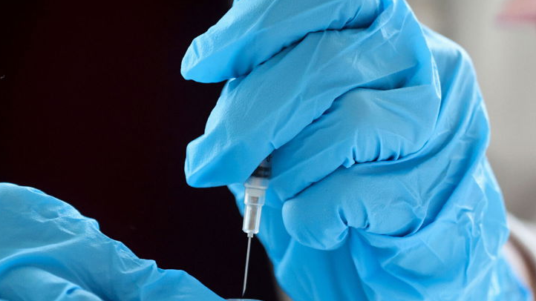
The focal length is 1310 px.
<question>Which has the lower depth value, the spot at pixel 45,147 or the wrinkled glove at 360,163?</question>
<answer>The wrinkled glove at 360,163</answer>
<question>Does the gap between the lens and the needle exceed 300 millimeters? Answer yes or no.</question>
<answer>Yes</answer>
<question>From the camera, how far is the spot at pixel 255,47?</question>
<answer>417 millimeters</answer>
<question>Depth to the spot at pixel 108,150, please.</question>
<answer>613 millimeters</answer>
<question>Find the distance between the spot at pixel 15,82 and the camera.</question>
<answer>627 millimeters</answer>
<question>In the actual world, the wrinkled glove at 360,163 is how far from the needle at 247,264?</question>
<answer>52 millimeters</answer>
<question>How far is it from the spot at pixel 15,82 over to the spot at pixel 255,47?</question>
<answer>240 millimeters</answer>
